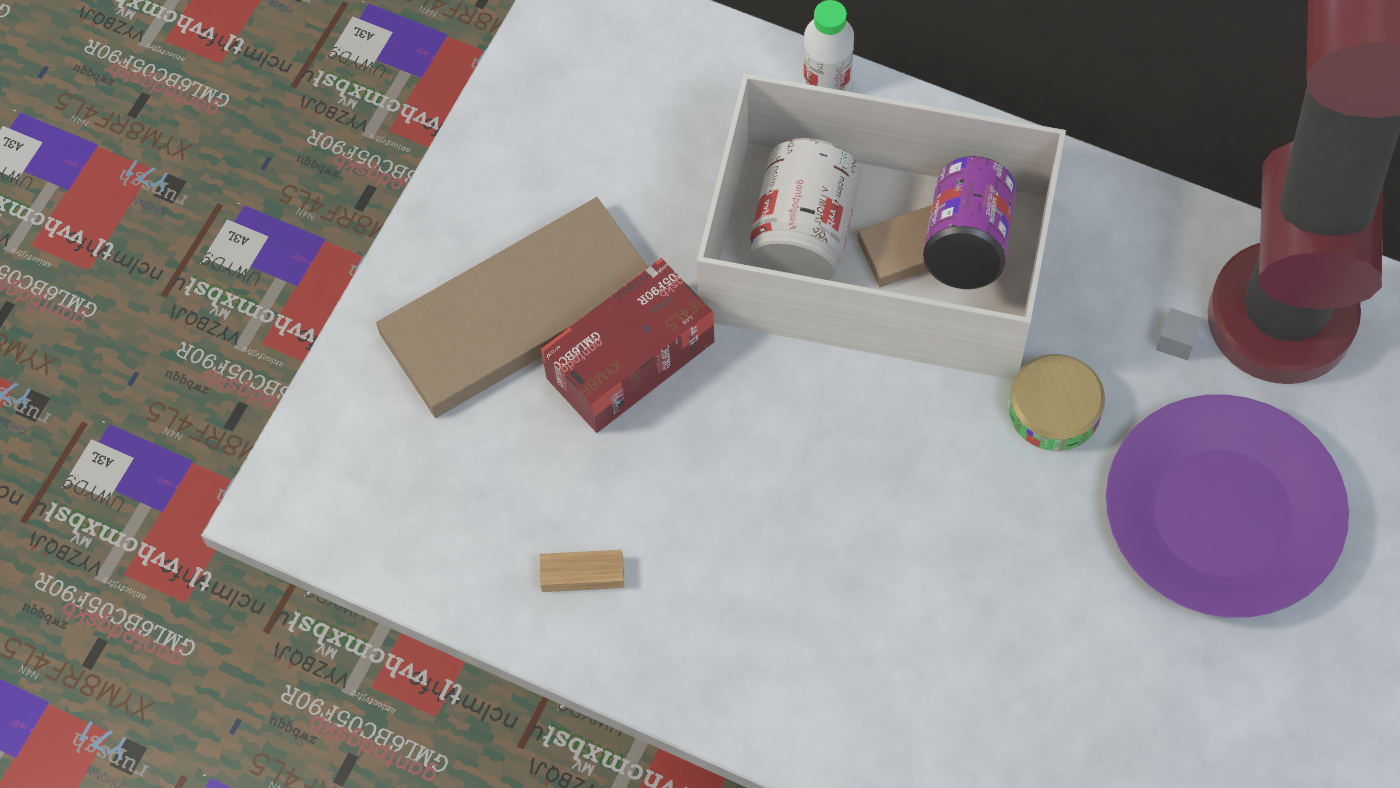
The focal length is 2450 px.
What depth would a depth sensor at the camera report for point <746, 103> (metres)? around 2.29 metres
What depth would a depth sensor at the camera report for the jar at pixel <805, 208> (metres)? around 2.24 metres
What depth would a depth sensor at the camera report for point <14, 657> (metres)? around 3.06 metres
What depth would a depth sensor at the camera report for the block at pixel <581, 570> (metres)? around 2.17 metres
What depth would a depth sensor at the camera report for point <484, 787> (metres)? around 2.97 metres
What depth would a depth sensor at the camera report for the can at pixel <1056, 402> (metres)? around 2.21 metres
